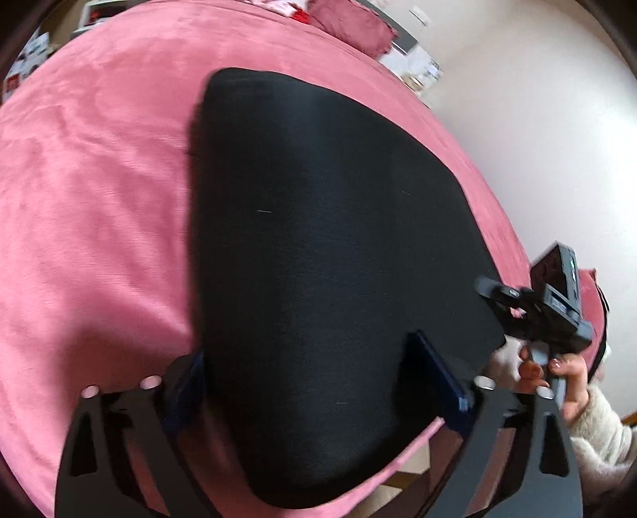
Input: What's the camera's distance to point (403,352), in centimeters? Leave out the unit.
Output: 10.7
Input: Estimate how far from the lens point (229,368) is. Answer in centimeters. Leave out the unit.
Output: 8.8
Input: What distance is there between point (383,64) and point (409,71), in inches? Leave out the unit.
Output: 10.7
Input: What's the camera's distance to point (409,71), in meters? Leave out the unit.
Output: 1.540
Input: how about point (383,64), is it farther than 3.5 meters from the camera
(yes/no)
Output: no
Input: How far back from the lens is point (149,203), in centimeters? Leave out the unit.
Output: 10.9
